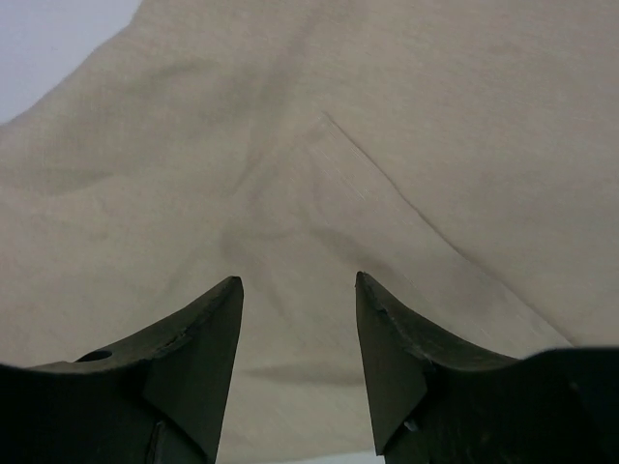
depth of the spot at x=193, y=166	0.25 m
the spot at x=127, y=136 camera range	0.25 m
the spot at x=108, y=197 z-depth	0.26 m
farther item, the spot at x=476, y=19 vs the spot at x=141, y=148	the spot at x=141, y=148
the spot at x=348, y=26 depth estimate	0.23 m
